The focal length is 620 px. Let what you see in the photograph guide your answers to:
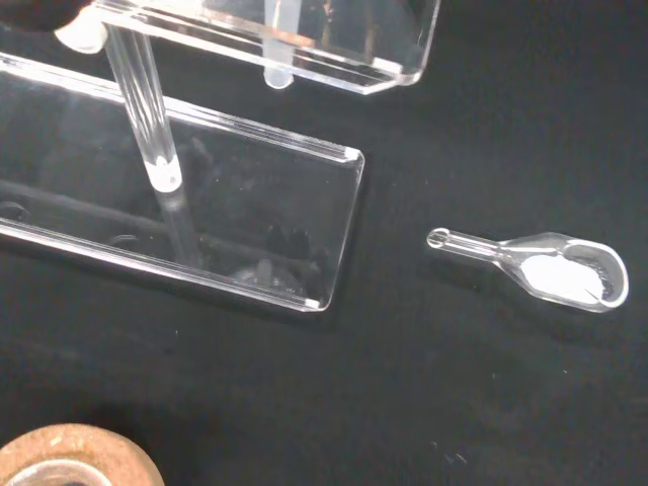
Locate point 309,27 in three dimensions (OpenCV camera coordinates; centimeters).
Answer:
(-0.4, -5.3, 15.3)

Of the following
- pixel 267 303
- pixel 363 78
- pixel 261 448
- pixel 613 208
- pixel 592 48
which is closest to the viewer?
pixel 363 78

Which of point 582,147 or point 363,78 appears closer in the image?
point 363,78

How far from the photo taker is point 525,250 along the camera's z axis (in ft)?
1.069

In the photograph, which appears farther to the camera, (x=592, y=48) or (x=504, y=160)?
(x=592, y=48)

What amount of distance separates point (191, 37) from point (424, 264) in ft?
0.675

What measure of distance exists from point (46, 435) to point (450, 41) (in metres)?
0.308

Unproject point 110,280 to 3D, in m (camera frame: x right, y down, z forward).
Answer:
(-0.107, 0.018, 0.308)

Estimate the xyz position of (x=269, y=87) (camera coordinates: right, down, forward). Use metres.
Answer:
(-0.033, -0.090, 0.357)

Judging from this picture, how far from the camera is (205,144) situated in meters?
0.339

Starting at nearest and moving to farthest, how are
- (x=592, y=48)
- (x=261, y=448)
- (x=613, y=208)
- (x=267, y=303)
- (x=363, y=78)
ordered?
(x=363, y=78) < (x=261, y=448) < (x=267, y=303) < (x=613, y=208) < (x=592, y=48)

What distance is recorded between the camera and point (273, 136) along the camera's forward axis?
0.346 meters

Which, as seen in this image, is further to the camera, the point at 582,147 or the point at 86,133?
the point at 582,147

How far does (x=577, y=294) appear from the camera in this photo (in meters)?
0.331

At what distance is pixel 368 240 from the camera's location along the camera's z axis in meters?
0.332

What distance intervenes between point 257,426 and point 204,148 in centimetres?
15.0

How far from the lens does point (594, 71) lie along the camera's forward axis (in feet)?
1.277

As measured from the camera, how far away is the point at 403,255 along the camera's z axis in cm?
33.2

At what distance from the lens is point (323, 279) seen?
0.321 m

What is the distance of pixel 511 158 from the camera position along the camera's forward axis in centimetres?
36.0

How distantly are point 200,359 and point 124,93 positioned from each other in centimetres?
12.9

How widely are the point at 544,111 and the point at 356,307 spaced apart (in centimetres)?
17.0

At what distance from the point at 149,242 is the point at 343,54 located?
0.640ft
